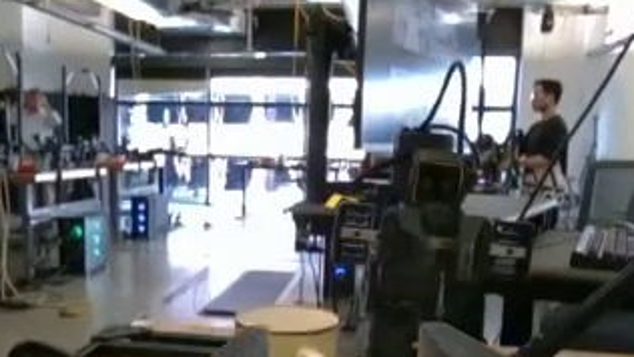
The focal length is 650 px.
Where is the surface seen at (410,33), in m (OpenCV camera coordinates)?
(0.201, -0.316, 1.471)

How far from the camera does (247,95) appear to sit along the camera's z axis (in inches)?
204.56

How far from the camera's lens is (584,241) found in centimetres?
129.4

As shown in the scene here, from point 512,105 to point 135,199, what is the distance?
2.994 m

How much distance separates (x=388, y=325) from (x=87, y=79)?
483.5 centimetres

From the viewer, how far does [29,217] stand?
433.3 centimetres

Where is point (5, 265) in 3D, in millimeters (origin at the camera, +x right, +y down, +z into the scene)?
(-2067, 576, 4141)

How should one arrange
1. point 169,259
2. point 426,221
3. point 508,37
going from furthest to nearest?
point 508,37, point 169,259, point 426,221

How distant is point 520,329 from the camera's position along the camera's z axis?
128.2 centimetres

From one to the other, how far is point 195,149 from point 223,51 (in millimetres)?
833

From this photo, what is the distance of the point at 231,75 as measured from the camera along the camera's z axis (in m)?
5.225

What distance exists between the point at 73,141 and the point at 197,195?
1030 millimetres

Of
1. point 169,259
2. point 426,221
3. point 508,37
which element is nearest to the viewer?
point 426,221

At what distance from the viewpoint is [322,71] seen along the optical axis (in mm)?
1462

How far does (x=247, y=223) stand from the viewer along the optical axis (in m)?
5.097

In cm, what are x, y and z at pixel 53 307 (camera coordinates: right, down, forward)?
(-159.7, 78.1, 378.4)

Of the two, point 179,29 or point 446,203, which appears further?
point 179,29

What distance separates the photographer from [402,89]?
1.445 m

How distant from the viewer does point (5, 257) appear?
164.11 inches

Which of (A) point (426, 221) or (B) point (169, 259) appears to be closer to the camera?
(A) point (426, 221)

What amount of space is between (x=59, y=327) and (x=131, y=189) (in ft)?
5.426

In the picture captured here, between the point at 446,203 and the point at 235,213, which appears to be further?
the point at 235,213

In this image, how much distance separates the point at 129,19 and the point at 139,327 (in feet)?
16.268
